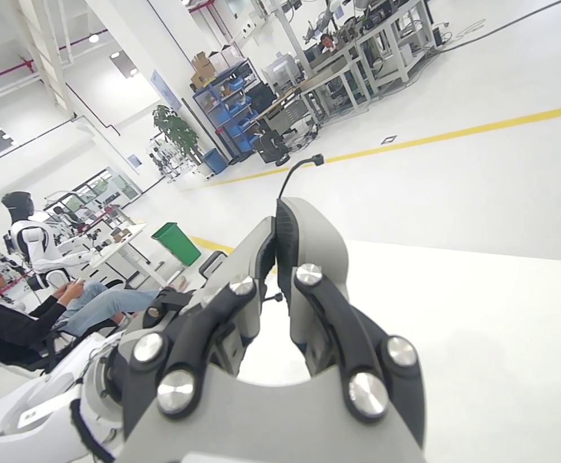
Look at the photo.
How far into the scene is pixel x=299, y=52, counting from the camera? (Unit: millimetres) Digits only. 3716
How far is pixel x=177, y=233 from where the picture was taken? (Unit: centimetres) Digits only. 255.2
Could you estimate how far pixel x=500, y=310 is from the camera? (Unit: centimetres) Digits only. 33.8
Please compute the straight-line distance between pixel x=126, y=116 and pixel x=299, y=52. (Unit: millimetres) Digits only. 4654
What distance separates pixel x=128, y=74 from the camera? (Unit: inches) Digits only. 226.1
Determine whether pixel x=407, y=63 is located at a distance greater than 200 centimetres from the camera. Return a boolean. True
